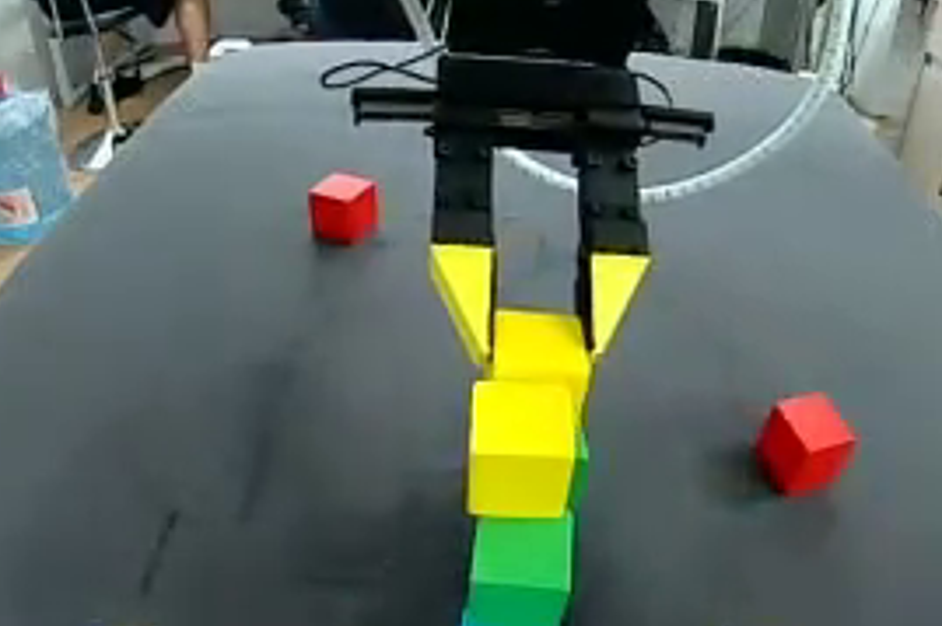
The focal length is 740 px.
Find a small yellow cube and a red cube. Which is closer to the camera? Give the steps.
Small yellow cube: pixel (537, 344), depth ≈ 24.3 cm
Red cube: pixel (807, 442), depth ≈ 28.5 cm
Compare the depths: 24.3 < 28.5
Closer: small yellow cube
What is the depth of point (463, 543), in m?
0.290
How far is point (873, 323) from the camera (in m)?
0.389
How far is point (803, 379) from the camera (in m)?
0.356
